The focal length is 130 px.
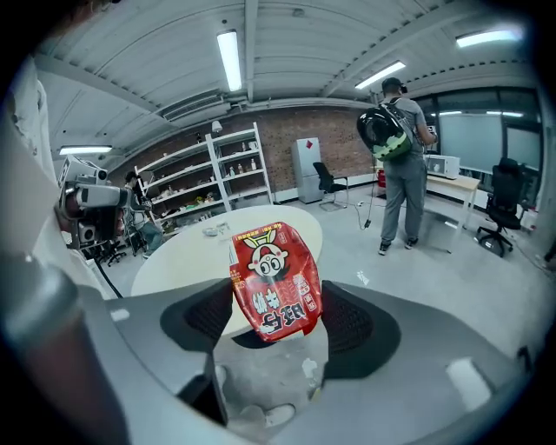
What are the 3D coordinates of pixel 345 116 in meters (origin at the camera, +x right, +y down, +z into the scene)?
(1.991, -3.052, 3.131)

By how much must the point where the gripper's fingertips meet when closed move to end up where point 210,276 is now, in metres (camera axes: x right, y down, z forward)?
(-0.232, 0.155, 0.297)

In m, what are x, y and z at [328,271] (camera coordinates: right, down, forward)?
(0.495, 0.544, 1.210)

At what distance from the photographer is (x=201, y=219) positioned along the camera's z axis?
113.82 inches

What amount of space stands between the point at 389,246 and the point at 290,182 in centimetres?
281.4

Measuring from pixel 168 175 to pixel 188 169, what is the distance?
41.68 inches

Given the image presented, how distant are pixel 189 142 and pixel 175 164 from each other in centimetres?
68.1

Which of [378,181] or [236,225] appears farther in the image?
[378,181]

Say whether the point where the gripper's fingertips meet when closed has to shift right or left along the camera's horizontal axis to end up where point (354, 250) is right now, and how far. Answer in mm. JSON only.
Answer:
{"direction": "right", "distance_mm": 880}

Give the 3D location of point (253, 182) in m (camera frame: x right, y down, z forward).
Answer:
(-0.689, -0.907, 3.375)

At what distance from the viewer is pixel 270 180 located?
3.449 m

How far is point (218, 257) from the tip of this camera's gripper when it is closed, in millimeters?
481

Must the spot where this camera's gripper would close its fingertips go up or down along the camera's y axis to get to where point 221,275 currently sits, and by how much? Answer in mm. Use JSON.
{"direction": "down", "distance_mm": 146}

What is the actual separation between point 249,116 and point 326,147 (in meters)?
2.236

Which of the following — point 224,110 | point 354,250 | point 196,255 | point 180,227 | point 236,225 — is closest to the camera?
point 196,255

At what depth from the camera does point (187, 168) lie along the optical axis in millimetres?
2391

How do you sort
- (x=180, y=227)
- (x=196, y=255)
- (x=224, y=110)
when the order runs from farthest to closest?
(x=180, y=227) > (x=224, y=110) > (x=196, y=255)

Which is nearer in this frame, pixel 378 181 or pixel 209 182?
pixel 209 182

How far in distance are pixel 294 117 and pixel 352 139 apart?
6.267 feet

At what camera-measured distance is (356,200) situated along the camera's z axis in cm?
285.3

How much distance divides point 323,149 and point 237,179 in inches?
99.83

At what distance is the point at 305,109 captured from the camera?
9.630 feet

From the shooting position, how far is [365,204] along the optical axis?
250.0 cm

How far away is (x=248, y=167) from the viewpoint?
9.153ft

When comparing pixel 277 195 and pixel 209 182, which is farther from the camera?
pixel 277 195

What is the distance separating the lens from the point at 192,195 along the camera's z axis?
3.052 m

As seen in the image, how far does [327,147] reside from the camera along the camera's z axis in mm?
3384
